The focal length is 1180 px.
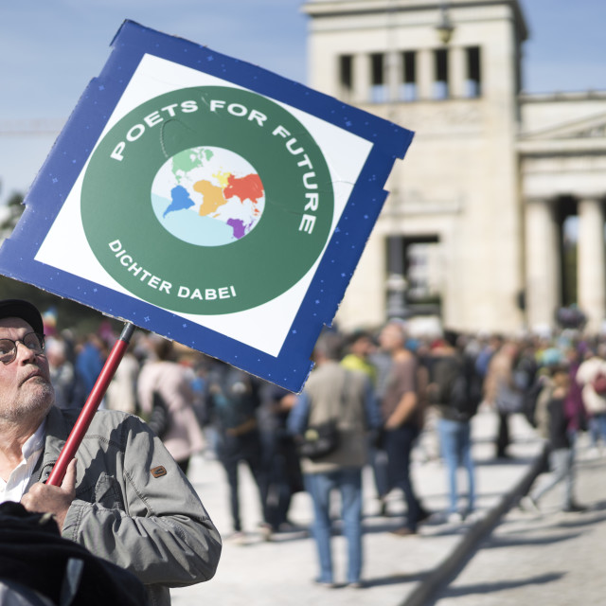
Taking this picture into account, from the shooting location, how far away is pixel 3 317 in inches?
109

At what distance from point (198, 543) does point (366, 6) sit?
190 feet

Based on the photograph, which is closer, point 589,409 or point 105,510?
point 105,510

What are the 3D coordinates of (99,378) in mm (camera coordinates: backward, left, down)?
(-2713, 466, 173)

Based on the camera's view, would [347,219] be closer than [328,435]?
Yes

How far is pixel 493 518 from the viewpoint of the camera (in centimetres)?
1105

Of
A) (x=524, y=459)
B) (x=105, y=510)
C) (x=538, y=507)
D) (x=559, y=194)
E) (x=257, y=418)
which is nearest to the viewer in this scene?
(x=105, y=510)

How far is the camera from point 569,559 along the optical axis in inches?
357

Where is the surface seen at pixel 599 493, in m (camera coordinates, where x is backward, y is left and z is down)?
(-12.88, -3.23, 2.08)

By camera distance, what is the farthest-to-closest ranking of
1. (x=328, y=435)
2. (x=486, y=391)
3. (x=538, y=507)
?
(x=486, y=391)
(x=538, y=507)
(x=328, y=435)

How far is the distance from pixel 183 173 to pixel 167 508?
897mm

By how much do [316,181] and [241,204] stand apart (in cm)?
21

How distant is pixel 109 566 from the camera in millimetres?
2080

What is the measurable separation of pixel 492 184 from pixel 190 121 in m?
53.9

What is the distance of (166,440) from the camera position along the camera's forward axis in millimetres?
8617

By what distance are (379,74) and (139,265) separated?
5871 centimetres

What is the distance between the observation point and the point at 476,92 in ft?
197

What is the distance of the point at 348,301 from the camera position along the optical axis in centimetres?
5566

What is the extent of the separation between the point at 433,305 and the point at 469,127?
2019 centimetres

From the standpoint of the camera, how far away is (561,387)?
11633mm

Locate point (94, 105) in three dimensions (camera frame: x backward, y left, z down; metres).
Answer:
(-3.05, 0.54, -0.51)

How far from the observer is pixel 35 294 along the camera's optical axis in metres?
37.4

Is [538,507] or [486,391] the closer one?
[538,507]
